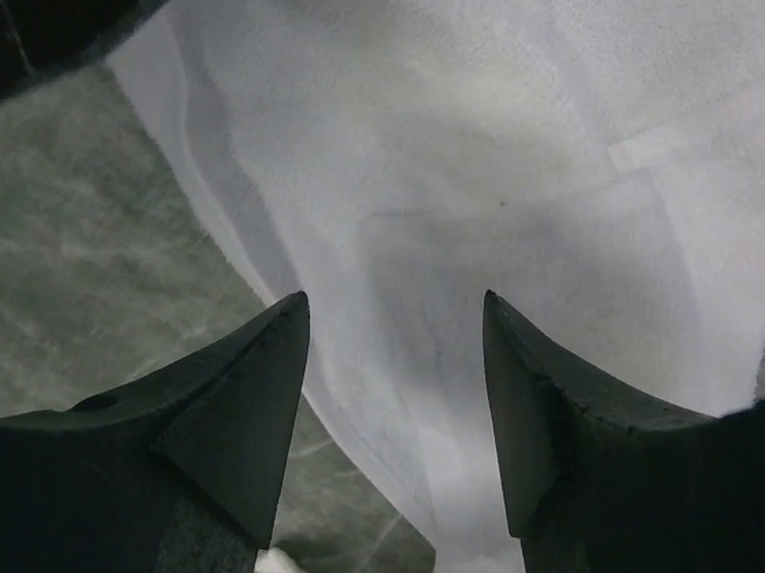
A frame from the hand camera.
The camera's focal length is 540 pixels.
After going 5 cm forward, am I still short of the white towel seen at (409, 114)? yes
Is the white towel seen at (409, 114) left or right of the gripper, and by how much? 0.4 cm right.
